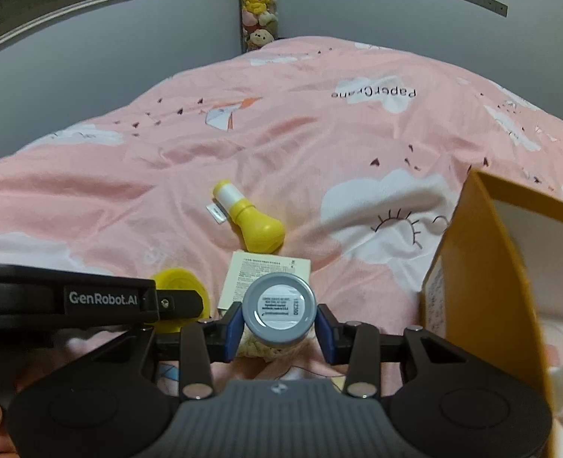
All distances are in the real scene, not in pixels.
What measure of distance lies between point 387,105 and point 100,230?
0.496 m

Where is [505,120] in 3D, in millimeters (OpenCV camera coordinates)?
(577, -291, 511)

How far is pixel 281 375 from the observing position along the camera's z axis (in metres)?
0.168

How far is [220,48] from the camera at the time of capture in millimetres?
1658

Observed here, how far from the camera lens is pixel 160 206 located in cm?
26.2

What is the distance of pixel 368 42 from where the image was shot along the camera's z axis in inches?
63.47

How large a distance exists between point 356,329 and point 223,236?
19.2 centimetres

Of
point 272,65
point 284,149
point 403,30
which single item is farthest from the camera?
point 403,30

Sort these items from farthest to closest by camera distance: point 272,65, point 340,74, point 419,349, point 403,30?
point 403,30 > point 272,65 > point 340,74 > point 419,349

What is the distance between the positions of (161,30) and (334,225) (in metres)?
1.590

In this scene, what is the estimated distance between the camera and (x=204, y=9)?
53.07 inches

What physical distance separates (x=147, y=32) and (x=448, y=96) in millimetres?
1452

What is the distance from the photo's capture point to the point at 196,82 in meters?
0.568

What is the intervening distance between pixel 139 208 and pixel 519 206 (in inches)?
13.00

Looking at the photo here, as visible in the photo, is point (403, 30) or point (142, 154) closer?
point (142, 154)

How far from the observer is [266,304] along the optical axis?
0.133 metres

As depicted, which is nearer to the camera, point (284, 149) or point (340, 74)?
point (284, 149)

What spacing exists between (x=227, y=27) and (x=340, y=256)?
81.15 inches

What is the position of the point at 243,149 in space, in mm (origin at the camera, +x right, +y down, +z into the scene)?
(-47, -99, 339)

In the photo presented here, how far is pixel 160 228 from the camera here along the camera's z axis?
0.807ft

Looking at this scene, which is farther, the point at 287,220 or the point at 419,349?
the point at 287,220

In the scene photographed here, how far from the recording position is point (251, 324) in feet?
0.411

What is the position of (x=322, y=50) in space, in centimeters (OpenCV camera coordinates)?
(12.4, -54.7, 72.9)
